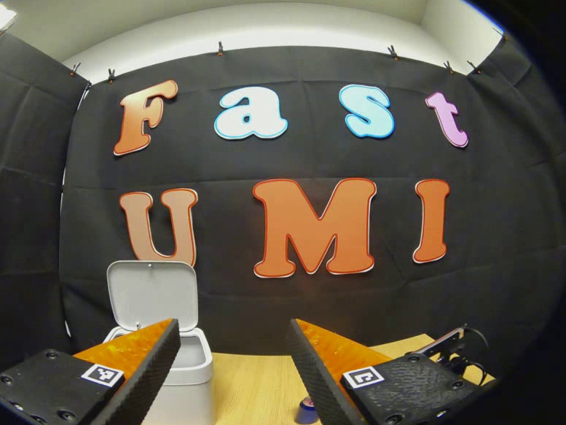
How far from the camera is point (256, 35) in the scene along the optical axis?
822 mm

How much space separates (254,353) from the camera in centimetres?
72.4

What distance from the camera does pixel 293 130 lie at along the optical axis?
2.422ft

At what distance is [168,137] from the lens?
2.476 ft

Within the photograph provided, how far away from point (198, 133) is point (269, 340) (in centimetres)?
88.4

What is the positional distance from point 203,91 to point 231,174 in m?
0.441

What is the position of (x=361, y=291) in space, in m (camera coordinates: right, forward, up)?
(0.265, 0.689, -0.286)

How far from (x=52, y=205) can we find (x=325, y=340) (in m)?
1.059

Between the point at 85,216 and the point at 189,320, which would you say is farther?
the point at 85,216

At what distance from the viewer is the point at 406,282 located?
2.252 ft

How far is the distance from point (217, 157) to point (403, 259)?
729 millimetres

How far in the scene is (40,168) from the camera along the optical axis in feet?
1.698

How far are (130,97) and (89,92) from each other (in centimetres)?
32.9

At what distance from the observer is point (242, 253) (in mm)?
707

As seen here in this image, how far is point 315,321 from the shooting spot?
0.704 metres

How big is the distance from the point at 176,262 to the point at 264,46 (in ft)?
3.489

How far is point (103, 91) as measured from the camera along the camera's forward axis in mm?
777

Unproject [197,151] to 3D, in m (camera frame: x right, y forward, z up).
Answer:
(-0.288, 0.739, 0.240)

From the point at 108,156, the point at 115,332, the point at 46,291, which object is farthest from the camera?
the point at 108,156

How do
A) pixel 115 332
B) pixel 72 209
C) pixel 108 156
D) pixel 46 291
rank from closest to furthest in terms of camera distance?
pixel 115 332
pixel 46 291
pixel 72 209
pixel 108 156

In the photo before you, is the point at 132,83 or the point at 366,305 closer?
the point at 366,305

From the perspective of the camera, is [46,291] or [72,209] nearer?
[46,291]

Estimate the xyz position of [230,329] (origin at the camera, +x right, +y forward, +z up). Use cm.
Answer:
(-16.5, 72.2, -47.9)
